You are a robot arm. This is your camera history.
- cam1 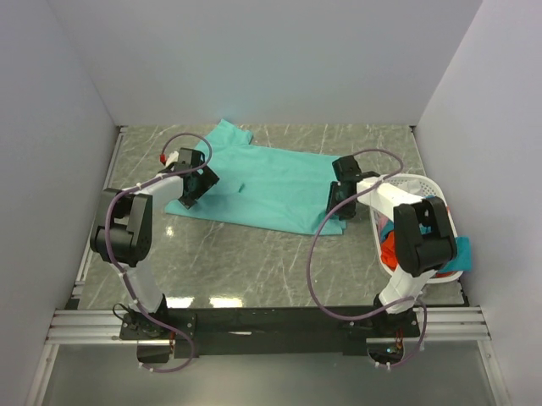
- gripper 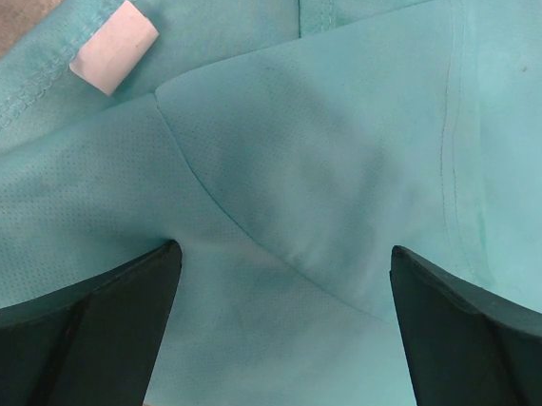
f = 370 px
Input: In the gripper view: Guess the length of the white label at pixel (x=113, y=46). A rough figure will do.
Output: 28 mm
